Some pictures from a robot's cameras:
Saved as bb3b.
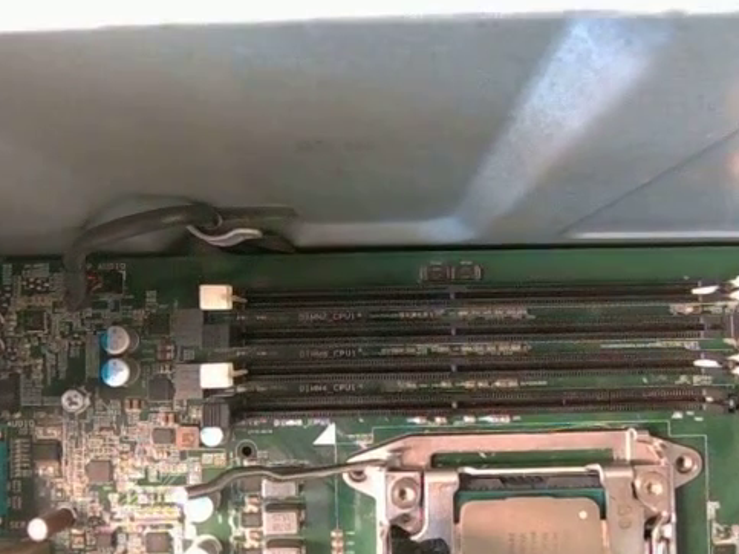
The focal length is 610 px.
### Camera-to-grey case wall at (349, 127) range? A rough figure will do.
9 centimeters.

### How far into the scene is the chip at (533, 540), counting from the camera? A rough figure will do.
16 centimeters.

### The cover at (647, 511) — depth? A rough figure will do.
16 centimeters.

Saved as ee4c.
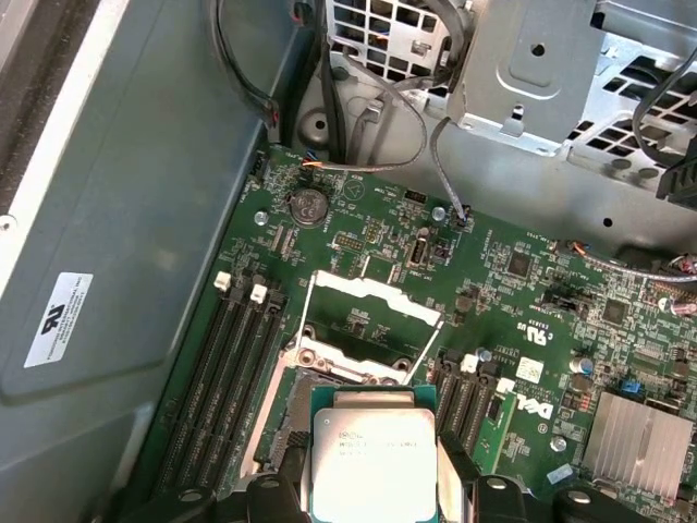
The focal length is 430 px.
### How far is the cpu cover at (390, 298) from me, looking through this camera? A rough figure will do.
24 centimeters.

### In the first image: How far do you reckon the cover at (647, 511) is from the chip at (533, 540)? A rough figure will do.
4 centimeters.

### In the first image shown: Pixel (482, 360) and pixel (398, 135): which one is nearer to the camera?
Pixel (398, 135).

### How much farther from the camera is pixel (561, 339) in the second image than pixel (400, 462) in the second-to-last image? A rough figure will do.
7 centimeters.

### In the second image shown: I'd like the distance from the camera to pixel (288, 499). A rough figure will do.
10 centimeters.

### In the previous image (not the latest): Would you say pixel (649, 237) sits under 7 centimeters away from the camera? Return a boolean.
False

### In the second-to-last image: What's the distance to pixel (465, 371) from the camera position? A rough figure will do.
17 centimeters.

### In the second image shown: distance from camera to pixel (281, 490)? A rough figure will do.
10 centimeters.

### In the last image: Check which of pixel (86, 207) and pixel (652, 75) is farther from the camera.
Pixel (652, 75).

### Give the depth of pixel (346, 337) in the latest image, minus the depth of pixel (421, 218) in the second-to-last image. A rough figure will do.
8 centimeters.

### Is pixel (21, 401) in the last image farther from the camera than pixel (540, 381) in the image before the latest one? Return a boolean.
False

